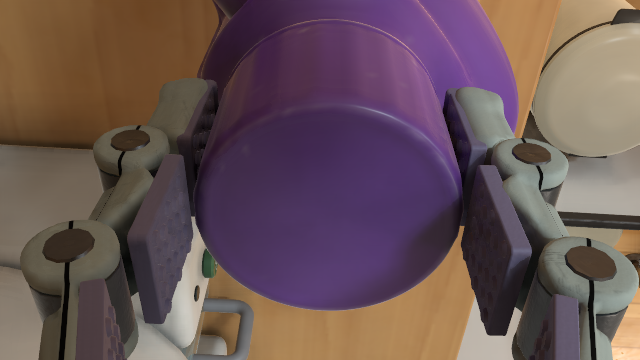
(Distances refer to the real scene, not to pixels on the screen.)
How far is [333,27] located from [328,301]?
63mm

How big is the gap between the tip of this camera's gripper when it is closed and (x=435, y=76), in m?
0.045

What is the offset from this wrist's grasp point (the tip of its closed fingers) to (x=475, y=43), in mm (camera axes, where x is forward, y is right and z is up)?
(48, 47, 38)

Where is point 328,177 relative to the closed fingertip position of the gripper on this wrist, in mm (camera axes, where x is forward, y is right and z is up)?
(-23, -1, -5)

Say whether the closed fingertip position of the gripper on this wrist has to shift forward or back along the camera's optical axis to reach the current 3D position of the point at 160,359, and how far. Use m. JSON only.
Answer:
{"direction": "forward", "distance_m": 0.226}

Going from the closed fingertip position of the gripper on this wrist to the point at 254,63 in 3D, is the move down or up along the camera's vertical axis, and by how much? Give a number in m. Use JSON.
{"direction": "up", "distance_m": 0.020}

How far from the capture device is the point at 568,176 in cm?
110.6

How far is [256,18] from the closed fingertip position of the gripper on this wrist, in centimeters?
4.4

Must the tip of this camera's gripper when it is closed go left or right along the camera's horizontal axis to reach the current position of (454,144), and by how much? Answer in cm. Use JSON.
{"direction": "right", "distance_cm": 2.9}

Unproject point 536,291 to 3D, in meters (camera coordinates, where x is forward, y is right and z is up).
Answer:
(0.097, 0.036, -0.018)

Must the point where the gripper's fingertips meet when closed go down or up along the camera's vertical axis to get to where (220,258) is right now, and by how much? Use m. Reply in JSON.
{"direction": "down", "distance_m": 0.023}

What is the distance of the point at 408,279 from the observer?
0.133 meters

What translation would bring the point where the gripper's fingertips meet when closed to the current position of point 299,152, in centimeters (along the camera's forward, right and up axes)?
(-2.6, -0.6, 0.0)

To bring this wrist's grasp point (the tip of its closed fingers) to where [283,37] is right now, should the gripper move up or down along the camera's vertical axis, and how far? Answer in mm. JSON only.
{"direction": "up", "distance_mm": 27}

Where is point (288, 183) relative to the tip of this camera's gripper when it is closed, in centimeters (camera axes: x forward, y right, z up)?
(-2.2, -0.9, -0.6)

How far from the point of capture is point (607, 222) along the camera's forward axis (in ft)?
3.102

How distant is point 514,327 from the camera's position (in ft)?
2.608

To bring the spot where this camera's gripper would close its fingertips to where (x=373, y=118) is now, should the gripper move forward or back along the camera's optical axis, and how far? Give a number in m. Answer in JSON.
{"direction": "back", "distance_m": 0.031}

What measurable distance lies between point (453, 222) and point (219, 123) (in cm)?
5.3

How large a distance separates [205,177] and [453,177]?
49 mm
